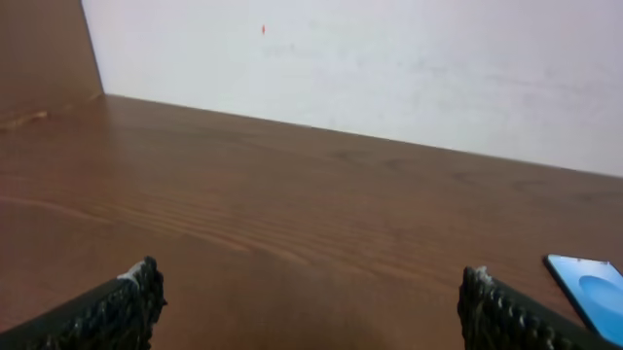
Suppose you drive the end effector forward by 100 millimetres. Would you still come up short of the phone seen at (589, 280)? Yes or no?

yes

How far left or right of the fingertips is the phone seen at (589, 280)? [mm] Roughly is fine. Don't use digits.

two hundred ninety-one millimetres to the right

